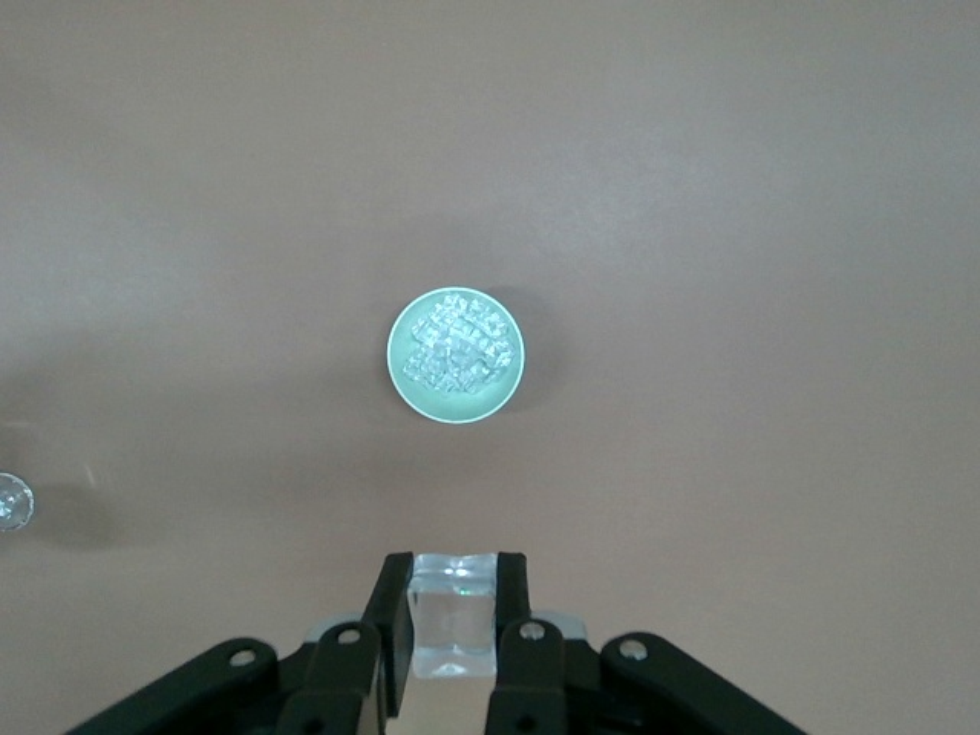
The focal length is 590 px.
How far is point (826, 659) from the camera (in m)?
0.67
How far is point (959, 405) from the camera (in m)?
0.62
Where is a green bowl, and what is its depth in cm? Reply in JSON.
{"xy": [440, 406], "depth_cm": 60.2}
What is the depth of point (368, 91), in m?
0.59
